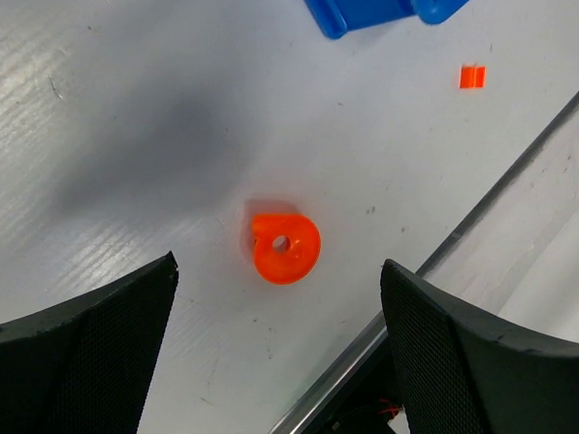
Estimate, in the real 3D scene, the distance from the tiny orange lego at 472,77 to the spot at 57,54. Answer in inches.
11 in
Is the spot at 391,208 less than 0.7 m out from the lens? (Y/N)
Y
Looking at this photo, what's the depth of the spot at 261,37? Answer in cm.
22 cm
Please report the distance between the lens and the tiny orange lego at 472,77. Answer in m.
0.30 m
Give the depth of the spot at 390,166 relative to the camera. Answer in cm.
29 cm
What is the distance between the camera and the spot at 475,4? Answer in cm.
28 cm
